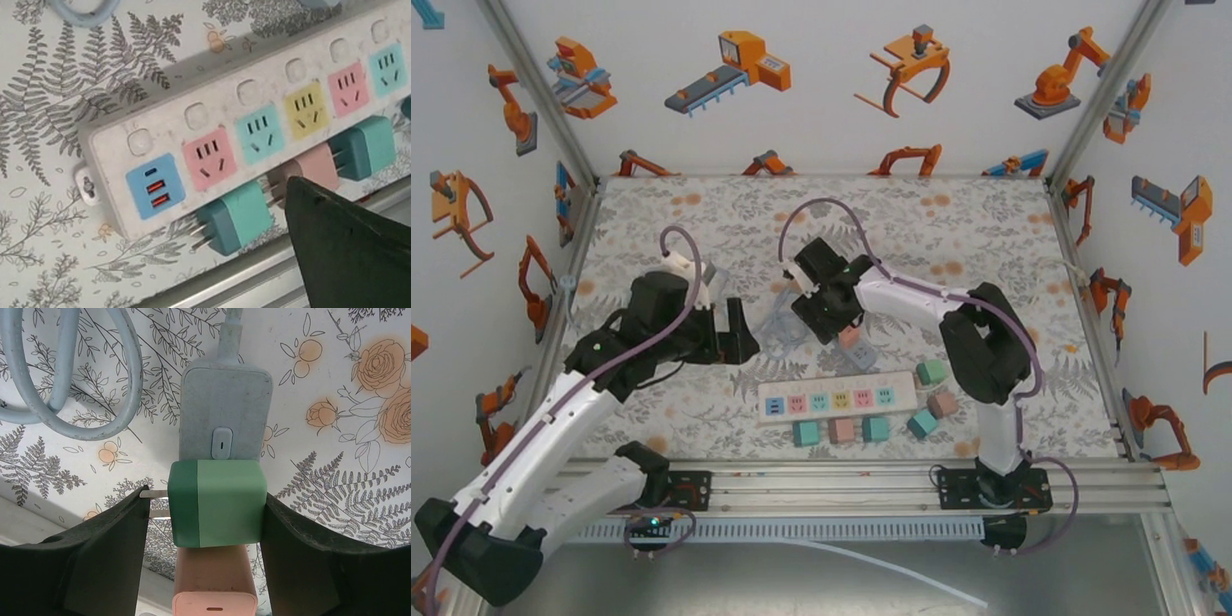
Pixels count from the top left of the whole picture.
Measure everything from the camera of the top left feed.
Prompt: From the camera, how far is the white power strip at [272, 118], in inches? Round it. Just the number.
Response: 14

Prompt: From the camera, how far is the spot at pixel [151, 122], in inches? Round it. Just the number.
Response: 12

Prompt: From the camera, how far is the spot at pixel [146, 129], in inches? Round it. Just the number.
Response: 12

